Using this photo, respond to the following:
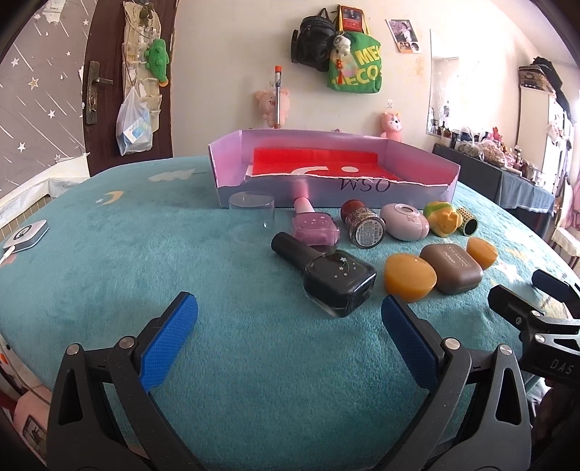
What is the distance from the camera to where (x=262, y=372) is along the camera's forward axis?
0.282 ft

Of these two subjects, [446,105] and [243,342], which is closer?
[243,342]

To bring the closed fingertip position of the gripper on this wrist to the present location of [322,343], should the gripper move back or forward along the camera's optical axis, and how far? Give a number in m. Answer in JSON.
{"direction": "back", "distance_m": 0.030}

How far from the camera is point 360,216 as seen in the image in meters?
0.172

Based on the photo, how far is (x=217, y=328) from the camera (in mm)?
106

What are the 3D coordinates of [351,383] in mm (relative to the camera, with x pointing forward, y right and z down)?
(80, 28, 68)

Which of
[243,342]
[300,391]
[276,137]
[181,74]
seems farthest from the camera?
[181,74]

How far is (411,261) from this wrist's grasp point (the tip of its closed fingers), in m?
0.084

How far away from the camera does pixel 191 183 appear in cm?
31.0

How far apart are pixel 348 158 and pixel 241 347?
1.334 ft

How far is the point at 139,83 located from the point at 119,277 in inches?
41.99

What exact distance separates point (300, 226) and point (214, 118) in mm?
1321

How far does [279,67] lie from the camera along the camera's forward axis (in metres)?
0.980

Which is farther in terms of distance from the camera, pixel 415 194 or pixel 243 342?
pixel 415 194

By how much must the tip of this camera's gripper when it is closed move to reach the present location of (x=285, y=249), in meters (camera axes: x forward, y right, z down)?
(0.025, -0.002, -0.022)

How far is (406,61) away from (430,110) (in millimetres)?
394

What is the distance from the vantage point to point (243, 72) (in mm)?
1064

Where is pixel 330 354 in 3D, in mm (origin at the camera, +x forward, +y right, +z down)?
(95, 20, 60)

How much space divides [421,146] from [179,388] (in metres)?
1.742

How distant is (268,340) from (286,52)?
1.432 m

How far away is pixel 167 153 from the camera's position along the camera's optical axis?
1.202 metres

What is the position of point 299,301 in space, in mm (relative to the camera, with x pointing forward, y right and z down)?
(126, 6, 41)

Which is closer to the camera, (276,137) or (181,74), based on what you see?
(276,137)

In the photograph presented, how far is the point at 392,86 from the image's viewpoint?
3.650ft

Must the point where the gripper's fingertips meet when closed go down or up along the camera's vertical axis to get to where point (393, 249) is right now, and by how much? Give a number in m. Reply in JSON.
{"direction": "up", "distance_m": 0.020}

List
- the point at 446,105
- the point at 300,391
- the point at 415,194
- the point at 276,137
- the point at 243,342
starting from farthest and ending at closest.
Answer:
the point at 446,105
the point at 276,137
the point at 415,194
the point at 243,342
the point at 300,391

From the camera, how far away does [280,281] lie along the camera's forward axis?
0.141 meters
